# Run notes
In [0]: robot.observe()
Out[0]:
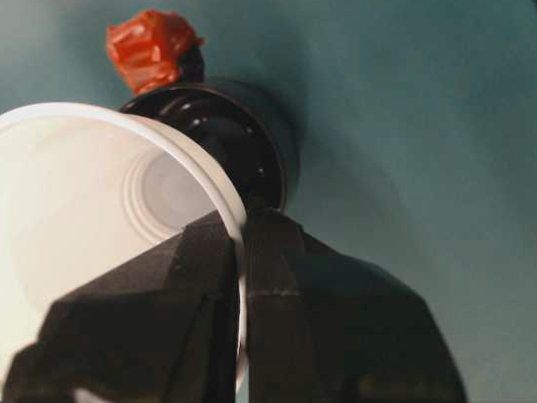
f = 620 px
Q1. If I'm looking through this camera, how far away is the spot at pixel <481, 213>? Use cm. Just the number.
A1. 27.3

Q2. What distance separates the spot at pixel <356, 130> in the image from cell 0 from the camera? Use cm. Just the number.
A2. 27.4

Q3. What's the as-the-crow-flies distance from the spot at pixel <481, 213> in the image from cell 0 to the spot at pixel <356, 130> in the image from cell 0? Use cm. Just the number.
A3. 6.7

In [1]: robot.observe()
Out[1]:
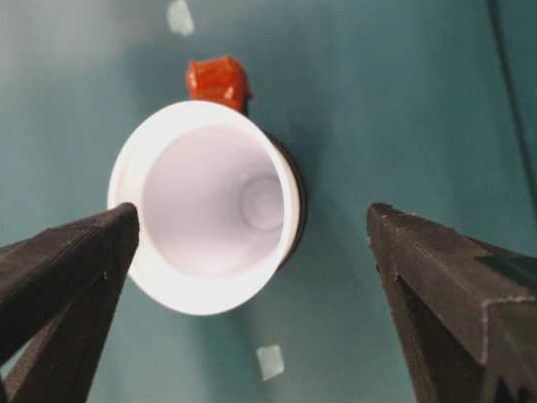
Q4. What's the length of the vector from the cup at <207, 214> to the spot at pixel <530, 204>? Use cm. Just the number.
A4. 16.6

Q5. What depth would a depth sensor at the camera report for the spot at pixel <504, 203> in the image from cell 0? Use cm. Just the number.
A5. 27.0

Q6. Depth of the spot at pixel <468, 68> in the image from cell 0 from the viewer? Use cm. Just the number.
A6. 26.2

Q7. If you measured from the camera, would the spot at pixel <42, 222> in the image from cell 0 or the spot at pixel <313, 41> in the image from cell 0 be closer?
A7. spot at pixel <42, 222> in the image from cell 0

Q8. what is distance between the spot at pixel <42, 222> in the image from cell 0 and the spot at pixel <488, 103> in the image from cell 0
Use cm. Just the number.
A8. 19.2

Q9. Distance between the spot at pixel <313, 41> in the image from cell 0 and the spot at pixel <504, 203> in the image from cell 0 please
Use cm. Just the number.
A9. 11.0

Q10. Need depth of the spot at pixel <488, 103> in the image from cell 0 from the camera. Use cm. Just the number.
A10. 26.3

